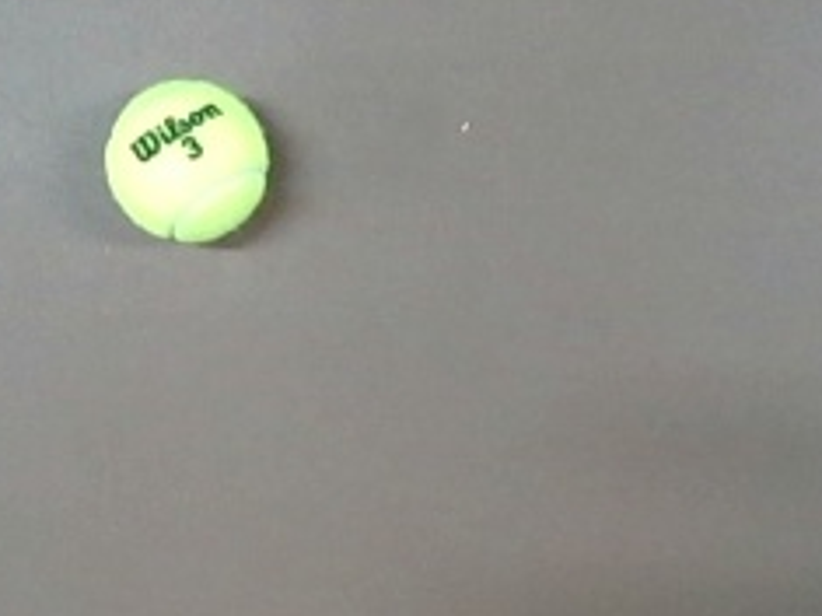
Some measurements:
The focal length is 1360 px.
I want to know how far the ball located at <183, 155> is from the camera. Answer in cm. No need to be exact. Somewhere near 56 centimeters.
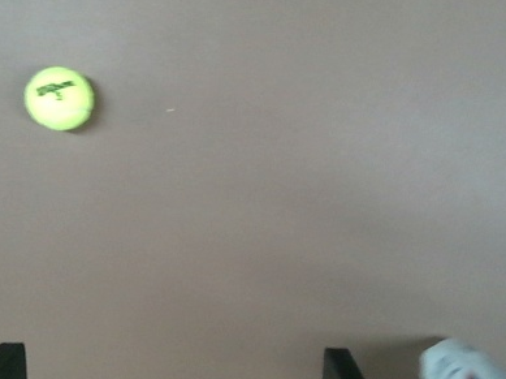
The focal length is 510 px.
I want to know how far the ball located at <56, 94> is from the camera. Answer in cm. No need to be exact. Somewhere near 53 centimeters.
